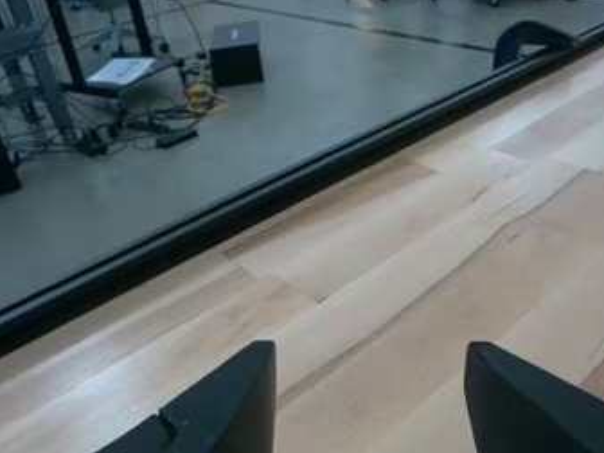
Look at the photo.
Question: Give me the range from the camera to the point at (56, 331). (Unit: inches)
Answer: Around 12.9 inches

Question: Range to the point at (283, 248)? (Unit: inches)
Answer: Around 14.7 inches

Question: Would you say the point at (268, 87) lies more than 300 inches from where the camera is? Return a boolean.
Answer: False

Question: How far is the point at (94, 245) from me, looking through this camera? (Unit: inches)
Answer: Around 80.0 inches

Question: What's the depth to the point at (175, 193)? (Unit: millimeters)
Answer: Around 2276 millimeters

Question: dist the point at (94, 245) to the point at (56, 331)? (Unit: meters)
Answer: Around 1.800 meters

